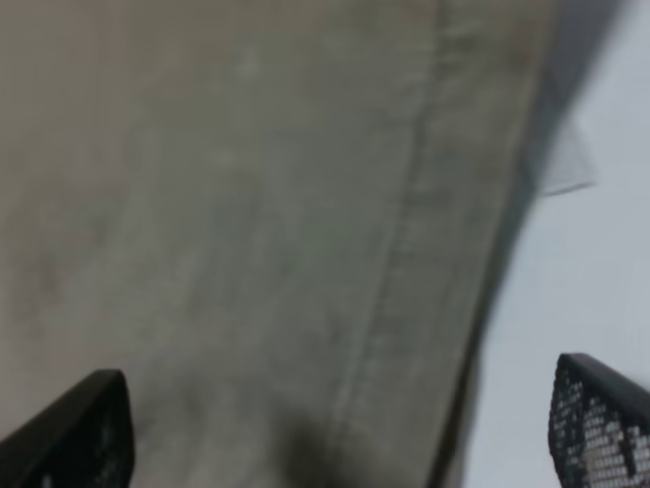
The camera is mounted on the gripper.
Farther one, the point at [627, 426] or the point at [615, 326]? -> The point at [615, 326]
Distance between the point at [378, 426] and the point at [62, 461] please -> 7.2 cm
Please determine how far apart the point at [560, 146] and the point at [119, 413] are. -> 9.9 cm
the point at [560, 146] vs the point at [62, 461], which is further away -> The point at [560, 146]
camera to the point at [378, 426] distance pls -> 13.9 cm
